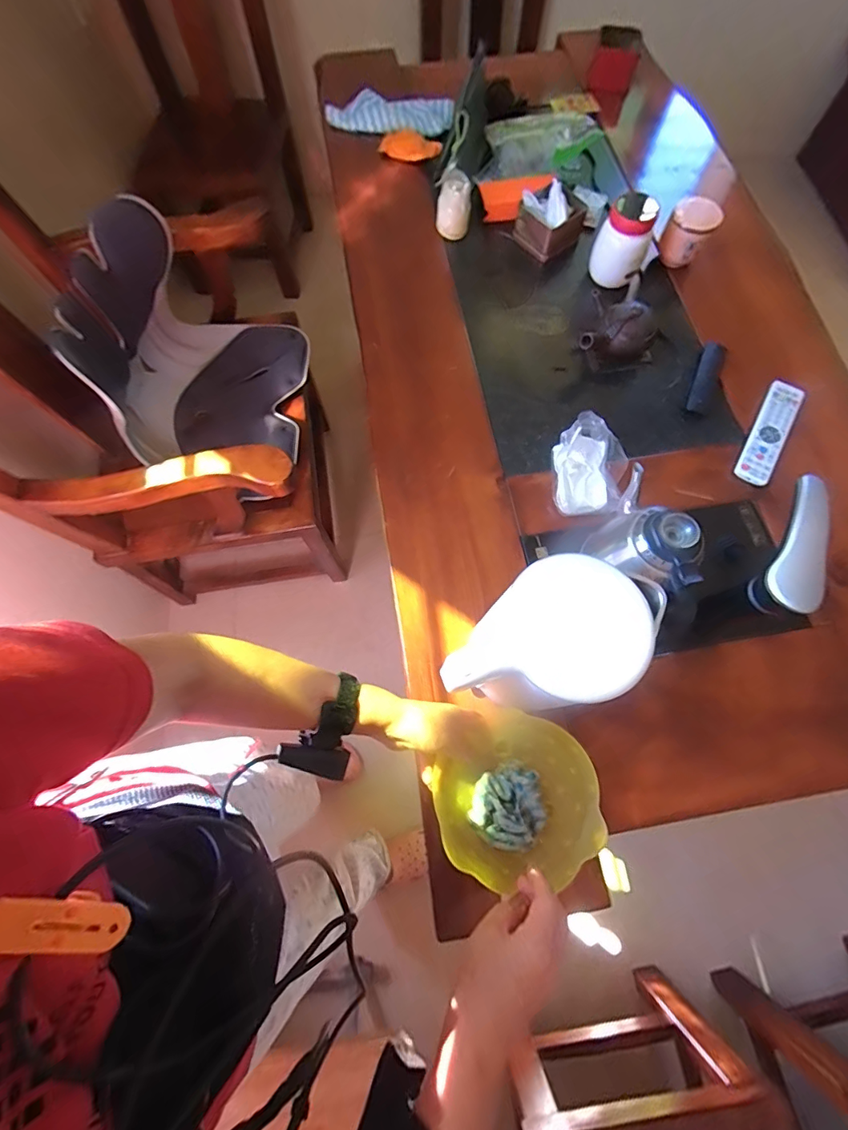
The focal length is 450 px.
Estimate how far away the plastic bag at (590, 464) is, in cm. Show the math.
Opposite edges: (589, 411), (589, 515)
Real size across the line of sight ≈ 15.7 cm
Size in the image = 515 - 411 = 104 px
Distance from the camera = focal length · real size / size in the image = 450 · 15.7 / 104 = 67.9 cm
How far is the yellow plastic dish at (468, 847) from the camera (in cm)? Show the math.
Opposite edges: (501, 707), (501, 896)
Real size across the line of sight ≈ 22.0 cm
Size in the image = 896 - 707 = 189 px
Distance from the camera = focal length · real size / size in the image = 450 · 22.0 / 189 = 52.4 cm
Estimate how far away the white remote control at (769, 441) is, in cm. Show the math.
Opposite edges: (790, 384), (748, 484)
Real size across the line of sight ≈ 17.3 cm
Size in the image = √((790 - 748)² + (484 - 384)²) = 108 px
Distance from the camera = focal length · real size / size in the image = 450 · 17.3 / 108 = 72.1 cm
